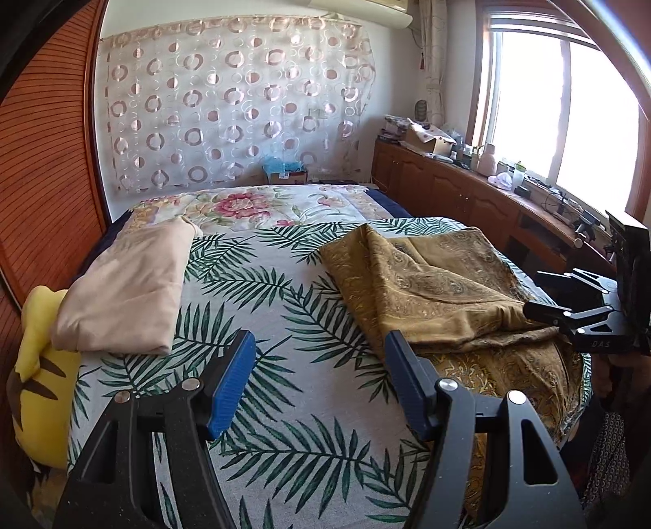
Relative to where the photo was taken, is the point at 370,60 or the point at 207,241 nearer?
the point at 207,241

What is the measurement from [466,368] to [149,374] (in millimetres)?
277

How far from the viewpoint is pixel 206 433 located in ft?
0.19

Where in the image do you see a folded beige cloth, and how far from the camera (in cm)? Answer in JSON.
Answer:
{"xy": [130, 285], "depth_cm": 20.4}

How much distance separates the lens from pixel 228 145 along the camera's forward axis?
1568mm

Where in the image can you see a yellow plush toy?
[36, 374]

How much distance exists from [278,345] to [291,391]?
0.05 meters

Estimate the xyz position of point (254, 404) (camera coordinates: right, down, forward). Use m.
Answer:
(-0.049, 0.098, 0.169)

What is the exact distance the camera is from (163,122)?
1.29 meters

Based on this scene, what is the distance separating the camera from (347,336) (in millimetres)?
231

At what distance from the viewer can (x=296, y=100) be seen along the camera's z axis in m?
1.52

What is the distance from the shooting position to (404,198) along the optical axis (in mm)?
1757

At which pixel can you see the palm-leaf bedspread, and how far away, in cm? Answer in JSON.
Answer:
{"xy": [260, 293], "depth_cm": 26.8}

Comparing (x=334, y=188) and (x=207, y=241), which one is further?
(x=334, y=188)

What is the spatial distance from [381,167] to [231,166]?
3.933 feet

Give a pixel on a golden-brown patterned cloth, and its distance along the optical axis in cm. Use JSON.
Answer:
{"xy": [443, 293], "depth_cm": 25.2}

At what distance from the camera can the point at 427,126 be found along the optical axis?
1623 mm

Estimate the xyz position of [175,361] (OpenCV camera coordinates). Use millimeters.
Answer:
(-126, 76, 186)

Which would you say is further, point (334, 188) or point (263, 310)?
point (334, 188)

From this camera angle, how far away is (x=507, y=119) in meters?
1.14

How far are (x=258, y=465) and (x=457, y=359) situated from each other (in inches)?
7.12
